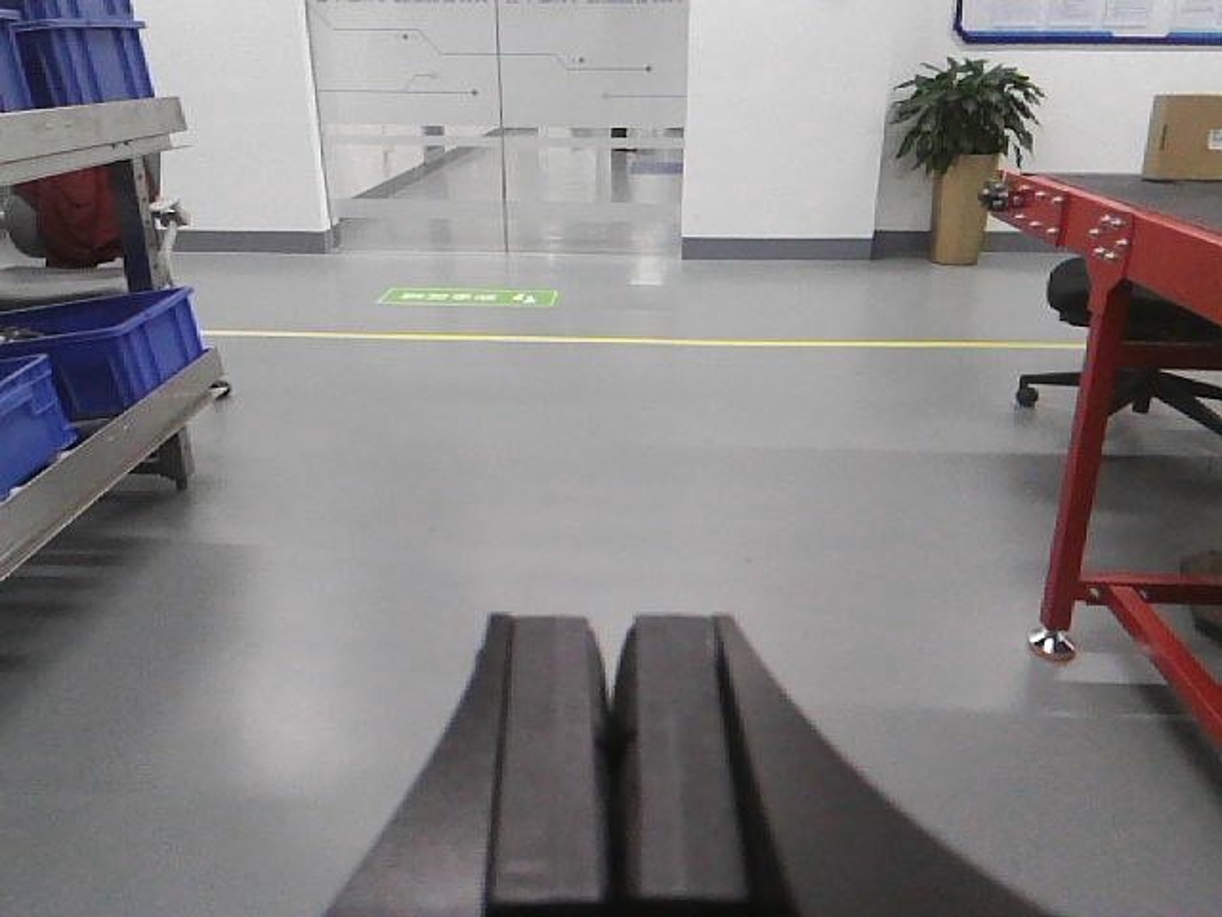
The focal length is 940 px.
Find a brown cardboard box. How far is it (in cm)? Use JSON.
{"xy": [1186, 123], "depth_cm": 178.6}
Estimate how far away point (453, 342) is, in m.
3.487
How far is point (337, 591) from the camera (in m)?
1.898
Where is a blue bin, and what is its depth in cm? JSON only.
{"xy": [35, 428], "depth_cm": 159.9}
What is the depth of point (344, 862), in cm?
127.5
